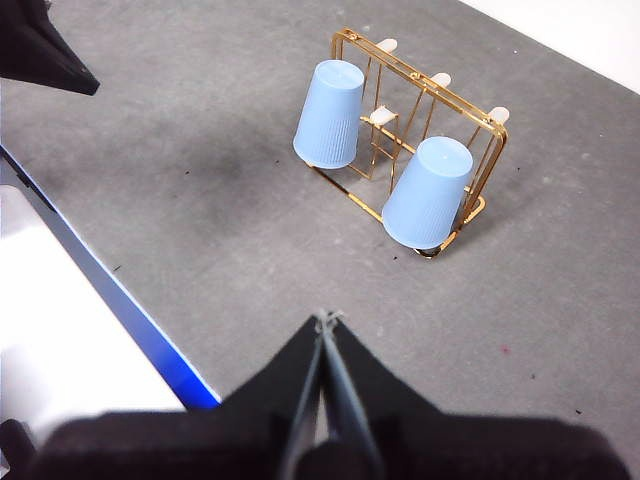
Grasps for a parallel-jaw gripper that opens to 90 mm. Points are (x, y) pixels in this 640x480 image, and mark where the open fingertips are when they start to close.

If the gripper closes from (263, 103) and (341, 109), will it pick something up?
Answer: No

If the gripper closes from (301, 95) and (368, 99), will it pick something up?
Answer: Yes

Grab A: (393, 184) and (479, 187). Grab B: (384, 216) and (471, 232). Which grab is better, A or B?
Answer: A

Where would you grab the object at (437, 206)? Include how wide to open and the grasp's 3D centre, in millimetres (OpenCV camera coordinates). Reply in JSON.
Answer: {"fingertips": [[394, 170], [473, 198]], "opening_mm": 83, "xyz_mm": [107, -55, 459]}

